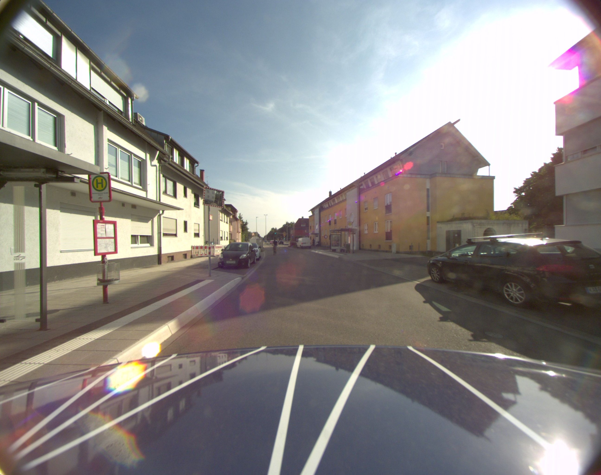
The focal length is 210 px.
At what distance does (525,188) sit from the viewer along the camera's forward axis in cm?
2816

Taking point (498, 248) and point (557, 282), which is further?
point (498, 248)

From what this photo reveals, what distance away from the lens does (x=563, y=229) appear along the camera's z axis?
922cm

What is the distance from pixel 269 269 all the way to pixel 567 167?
14518mm

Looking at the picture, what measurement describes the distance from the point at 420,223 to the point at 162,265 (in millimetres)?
21863

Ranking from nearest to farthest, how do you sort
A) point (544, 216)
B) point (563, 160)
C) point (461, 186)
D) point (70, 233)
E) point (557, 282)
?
point (557, 282)
point (70, 233)
point (563, 160)
point (461, 186)
point (544, 216)

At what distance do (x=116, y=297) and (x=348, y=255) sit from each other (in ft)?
52.9

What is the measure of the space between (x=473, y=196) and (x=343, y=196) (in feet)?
59.4

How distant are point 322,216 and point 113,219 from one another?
39.2m

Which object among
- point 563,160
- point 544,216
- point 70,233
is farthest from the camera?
point 544,216

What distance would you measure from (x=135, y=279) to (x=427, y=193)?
2352cm

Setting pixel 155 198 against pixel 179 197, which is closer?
pixel 155 198

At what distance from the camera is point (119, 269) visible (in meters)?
9.41

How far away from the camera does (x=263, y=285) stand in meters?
7.98

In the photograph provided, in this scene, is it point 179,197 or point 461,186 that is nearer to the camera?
point 179,197

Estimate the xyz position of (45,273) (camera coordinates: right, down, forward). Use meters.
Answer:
(-7.87, 1.02, 6.47)

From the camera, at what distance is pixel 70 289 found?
634 cm

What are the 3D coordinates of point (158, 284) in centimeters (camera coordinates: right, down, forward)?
(-490, 154, 721)

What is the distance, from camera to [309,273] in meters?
10.4

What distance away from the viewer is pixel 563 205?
369 inches

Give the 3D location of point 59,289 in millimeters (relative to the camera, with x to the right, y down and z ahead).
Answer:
(-7372, 1495, 6434)

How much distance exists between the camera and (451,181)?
20375mm

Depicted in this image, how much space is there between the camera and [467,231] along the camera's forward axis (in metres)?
17.3
